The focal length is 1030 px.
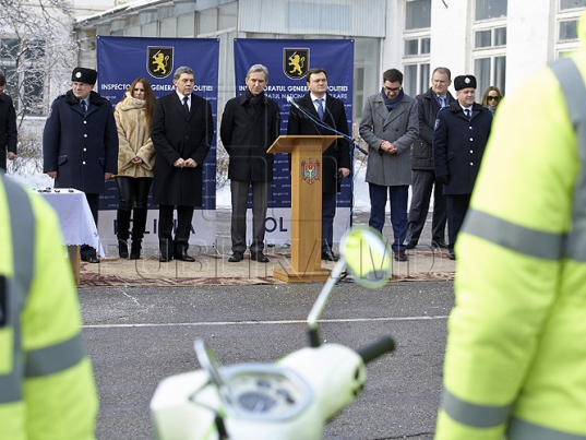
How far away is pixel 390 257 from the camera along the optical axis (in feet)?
7.27

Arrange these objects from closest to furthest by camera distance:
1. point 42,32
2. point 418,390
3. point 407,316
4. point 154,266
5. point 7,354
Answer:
point 7,354
point 418,390
point 407,316
point 154,266
point 42,32

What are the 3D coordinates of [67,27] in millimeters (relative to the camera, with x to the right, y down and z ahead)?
(-6254, -5319, 28449)

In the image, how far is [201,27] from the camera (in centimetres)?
2603

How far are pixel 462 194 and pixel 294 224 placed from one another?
2549mm

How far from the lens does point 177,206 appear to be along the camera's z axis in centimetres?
1227

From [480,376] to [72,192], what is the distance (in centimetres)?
881

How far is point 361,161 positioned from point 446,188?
1104 centimetres

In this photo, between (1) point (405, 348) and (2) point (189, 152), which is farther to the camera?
(2) point (189, 152)

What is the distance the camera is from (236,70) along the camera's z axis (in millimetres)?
13471

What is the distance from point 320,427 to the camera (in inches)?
72.1

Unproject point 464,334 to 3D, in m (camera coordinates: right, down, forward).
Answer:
(0.35, 0.23, 2.12)

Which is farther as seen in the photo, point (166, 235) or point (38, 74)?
point (38, 74)

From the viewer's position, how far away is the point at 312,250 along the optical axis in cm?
1105

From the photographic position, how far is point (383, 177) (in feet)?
41.7

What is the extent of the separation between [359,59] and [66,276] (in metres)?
26.3

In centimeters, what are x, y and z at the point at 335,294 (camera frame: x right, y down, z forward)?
(43, 74, 1033)

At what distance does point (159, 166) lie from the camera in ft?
39.9

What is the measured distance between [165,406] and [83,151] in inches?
411

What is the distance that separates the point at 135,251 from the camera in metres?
12.5

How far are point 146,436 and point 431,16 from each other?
2131cm

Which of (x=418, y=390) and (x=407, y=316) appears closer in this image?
(x=418, y=390)

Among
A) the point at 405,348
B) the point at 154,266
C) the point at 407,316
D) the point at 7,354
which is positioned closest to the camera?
the point at 7,354
